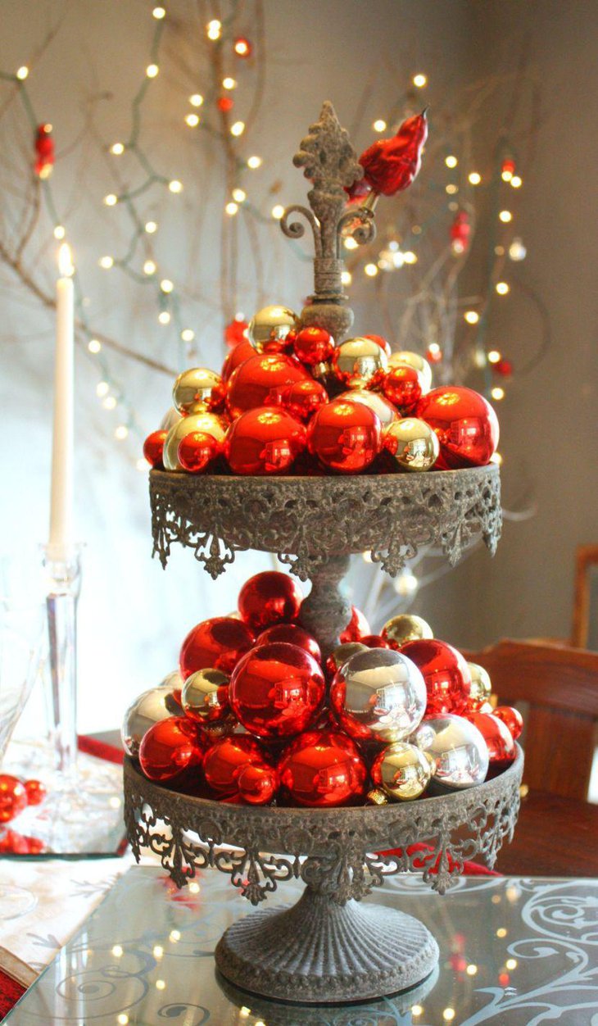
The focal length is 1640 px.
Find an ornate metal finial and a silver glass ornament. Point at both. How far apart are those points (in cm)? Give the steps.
Ornate metal finial: at (329, 218), depth ≈ 128.0 cm
Silver glass ornament: at (454, 750), depth ≈ 121.6 cm
Difference in the image plane ≈ 41.6 cm
Depth difference = 128.0 - 121.6 = 6.4 cm
Total distance = sqrt(difference in the image plane^2 + depth difference^2) = sqrt(41.6^2 + 6.4^2) = 42.1 cm
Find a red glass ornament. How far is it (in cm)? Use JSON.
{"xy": [276, 689], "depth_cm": 119.5}
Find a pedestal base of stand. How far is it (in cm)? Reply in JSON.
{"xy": [326, 951], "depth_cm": 126.2}
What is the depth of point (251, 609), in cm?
138.0
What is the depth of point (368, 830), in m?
1.18
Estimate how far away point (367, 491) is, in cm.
117.1
